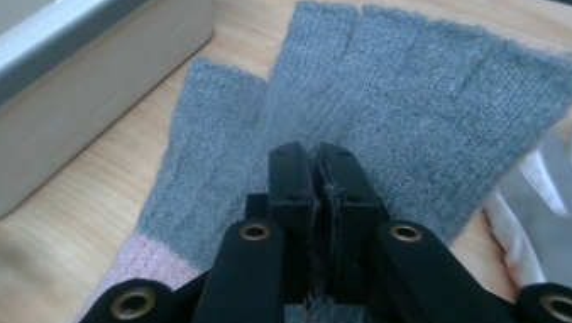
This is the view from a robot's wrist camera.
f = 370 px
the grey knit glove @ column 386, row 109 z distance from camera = 12.4 cm
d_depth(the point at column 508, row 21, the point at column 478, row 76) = 21.7 cm
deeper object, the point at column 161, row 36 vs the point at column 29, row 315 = The point at column 161, row 36
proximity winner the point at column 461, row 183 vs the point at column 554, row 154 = The point at column 461, row 183
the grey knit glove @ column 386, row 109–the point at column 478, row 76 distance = 2.9 cm
